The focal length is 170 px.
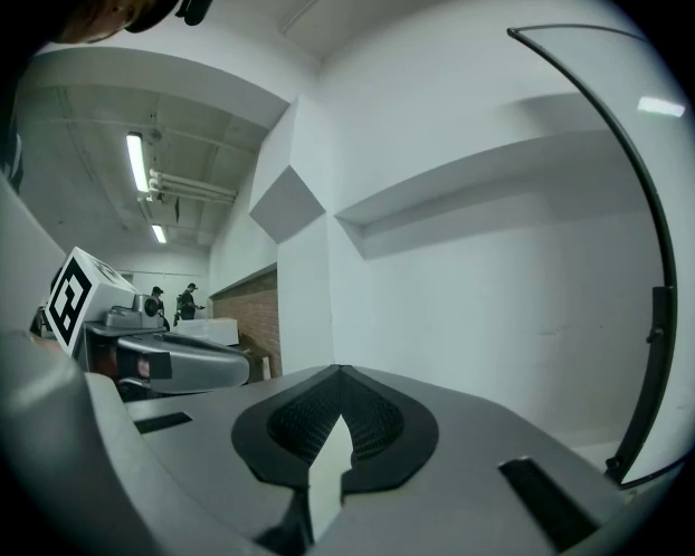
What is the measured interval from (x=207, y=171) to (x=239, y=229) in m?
1.264

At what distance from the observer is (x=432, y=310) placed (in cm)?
49.0

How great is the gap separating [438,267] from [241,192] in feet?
7.681

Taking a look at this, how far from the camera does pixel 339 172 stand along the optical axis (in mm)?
575

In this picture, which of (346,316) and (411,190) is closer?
(411,190)

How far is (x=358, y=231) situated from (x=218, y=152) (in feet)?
7.511

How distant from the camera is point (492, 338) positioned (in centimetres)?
36.7

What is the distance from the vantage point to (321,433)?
79mm

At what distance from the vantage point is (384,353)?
592 millimetres

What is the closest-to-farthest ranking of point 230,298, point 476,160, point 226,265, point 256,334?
point 476,160 < point 256,334 < point 226,265 < point 230,298

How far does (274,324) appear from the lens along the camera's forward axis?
4.034 feet

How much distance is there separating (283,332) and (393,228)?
2.141ft

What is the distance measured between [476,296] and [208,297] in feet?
17.064

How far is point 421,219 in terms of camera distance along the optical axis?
0.525m

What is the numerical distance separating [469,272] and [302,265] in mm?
575

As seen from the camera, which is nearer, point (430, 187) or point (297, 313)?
point (430, 187)

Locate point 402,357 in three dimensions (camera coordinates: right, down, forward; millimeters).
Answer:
(194, 281, 544)

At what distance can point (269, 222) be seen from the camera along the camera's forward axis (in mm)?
726

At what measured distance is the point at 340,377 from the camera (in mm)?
100

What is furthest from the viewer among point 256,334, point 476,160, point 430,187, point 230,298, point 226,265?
point 230,298

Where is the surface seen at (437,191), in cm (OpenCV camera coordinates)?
(27.5, -26.7, 45.2)

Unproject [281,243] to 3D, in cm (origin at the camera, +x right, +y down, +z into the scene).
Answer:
(-32.5, -16.8, 78.9)

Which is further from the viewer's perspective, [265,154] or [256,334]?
[256,334]
